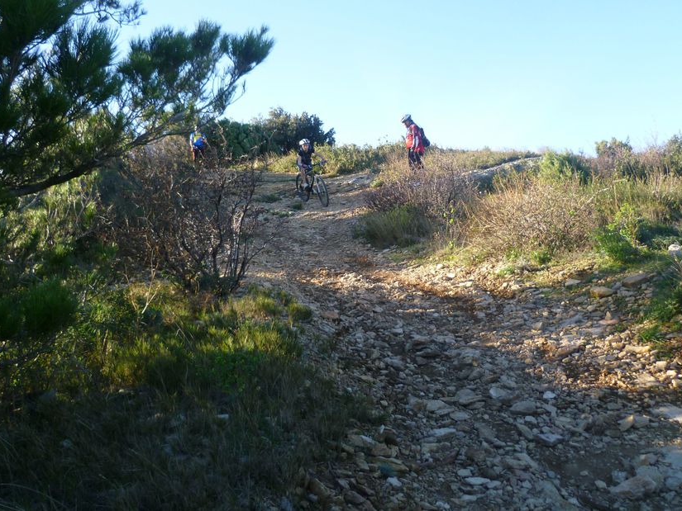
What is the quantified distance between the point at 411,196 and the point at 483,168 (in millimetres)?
5229

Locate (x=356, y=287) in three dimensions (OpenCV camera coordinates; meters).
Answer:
(0.20, 0.41, 7.10)

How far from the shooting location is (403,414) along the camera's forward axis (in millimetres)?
3951

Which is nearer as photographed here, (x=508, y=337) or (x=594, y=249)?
(x=508, y=337)

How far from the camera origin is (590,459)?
339cm

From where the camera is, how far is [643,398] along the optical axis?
3.92m

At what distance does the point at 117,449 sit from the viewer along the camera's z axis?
2974 mm

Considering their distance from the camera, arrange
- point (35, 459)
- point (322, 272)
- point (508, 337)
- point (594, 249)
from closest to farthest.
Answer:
point (35, 459) < point (508, 337) < point (594, 249) < point (322, 272)

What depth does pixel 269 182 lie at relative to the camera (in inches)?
665

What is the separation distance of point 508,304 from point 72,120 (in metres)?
4.56

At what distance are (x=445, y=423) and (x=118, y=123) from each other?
289 centimetres

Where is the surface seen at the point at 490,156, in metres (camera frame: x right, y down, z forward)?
(4.34, -2.87, 16.23)

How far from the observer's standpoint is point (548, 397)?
4.12 m

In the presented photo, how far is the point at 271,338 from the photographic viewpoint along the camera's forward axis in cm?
421

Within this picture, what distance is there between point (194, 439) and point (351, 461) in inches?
35.2

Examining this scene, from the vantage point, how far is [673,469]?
3.15 meters

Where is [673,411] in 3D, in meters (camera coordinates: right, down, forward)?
(2.18, 1.03, 3.68)

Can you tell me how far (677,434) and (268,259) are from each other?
20.9 feet

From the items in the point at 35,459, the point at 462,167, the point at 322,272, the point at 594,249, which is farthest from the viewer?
the point at 462,167

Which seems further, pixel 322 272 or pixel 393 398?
pixel 322 272

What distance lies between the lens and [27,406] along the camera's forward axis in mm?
3274

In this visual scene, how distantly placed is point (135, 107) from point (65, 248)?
1.22 metres

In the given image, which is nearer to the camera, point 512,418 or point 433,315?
point 512,418
